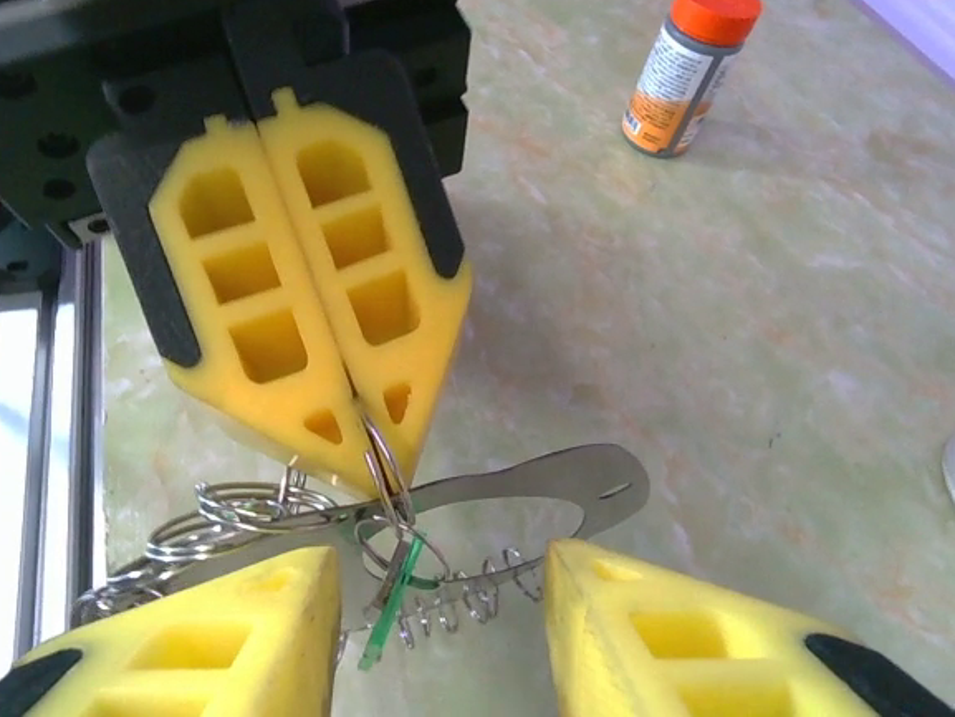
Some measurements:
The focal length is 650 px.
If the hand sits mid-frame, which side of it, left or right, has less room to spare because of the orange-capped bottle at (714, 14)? right
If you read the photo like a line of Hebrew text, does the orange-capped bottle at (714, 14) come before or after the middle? before
